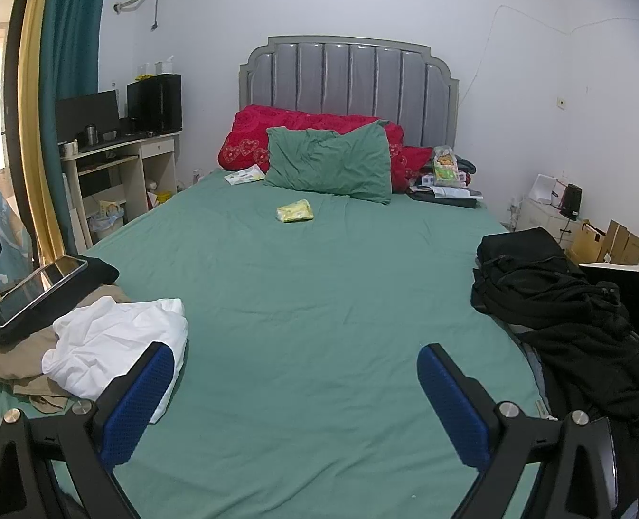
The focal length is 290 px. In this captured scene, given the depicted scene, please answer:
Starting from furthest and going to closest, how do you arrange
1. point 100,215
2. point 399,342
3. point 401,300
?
point 100,215
point 401,300
point 399,342

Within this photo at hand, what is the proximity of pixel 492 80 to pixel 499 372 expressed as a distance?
198.2 cm

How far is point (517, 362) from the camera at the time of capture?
1.416 feet

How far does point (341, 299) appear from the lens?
59.2 cm

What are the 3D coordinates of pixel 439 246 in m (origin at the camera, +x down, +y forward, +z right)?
(-0.041, 0.848, 0.372)

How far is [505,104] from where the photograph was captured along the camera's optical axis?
5.030 feet

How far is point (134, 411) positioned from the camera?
0.070m

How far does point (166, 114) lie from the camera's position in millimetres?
1575

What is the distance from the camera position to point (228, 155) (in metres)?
1.472

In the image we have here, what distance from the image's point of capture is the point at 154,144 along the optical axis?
1582mm

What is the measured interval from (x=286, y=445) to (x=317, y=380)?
0.388 ft

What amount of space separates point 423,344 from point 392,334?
0.196 feet

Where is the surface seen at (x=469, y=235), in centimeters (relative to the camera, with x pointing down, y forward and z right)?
(-8.7, 94.8, 54.1)

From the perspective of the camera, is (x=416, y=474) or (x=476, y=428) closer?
(x=476, y=428)

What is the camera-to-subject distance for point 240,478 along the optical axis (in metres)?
0.254

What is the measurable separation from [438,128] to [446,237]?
114.1 centimetres

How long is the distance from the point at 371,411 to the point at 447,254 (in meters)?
0.583

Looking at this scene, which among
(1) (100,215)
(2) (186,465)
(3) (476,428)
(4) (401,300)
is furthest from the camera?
(1) (100,215)

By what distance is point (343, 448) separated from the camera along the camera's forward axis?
304mm

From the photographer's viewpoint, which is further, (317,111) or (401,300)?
(317,111)

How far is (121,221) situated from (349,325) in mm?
1677

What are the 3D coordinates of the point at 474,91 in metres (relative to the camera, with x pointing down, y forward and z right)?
(-1.129, 1.539, 1.072)

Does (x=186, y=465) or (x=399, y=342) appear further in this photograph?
(x=399, y=342)
